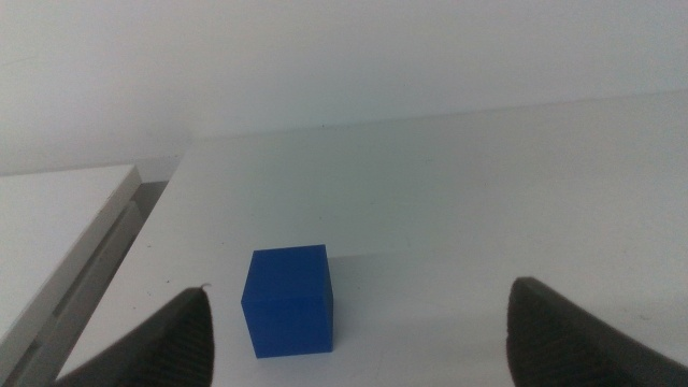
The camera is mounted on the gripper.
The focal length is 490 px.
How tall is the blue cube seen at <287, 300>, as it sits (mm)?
54
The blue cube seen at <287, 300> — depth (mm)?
287
